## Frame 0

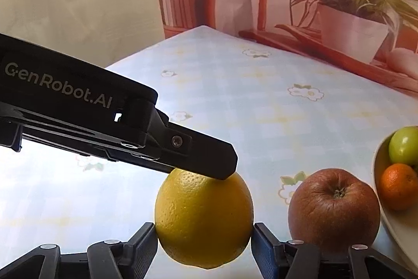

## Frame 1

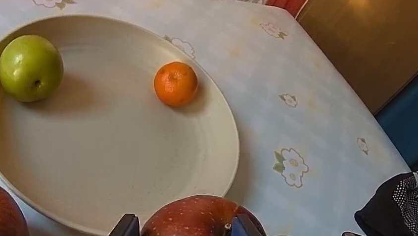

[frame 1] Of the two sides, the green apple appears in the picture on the left.
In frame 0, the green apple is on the right.
